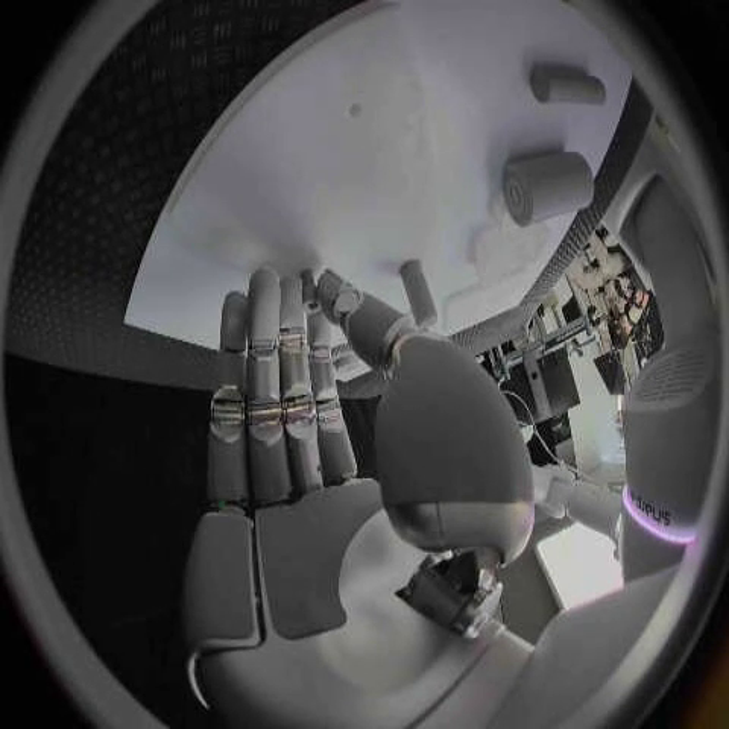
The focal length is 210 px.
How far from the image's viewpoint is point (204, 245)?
8.1 cm

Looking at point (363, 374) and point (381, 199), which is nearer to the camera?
point (381, 199)

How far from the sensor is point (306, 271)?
0.12 metres

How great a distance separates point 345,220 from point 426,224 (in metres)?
0.06

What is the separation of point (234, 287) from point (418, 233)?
0.12 metres

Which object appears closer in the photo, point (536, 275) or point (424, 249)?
point (424, 249)

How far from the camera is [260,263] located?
0.341 ft

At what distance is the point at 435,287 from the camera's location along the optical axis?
19.4 cm

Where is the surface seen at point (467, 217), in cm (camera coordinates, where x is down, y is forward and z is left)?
(-8.3, 11.9, -7.7)

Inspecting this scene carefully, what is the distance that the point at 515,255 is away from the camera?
16.3cm

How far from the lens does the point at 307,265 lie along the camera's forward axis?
0.384 ft

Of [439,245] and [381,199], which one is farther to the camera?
[439,245]

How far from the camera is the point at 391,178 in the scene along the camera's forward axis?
0.08 metres

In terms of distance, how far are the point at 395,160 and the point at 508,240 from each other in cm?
13.8

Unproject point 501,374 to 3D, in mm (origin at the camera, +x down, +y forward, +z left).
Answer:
(54, 1054, -866)

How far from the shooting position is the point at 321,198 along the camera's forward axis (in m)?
0.08

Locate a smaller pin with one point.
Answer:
(564, 85)

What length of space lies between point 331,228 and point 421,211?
55 mm

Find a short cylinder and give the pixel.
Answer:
(547, 186)
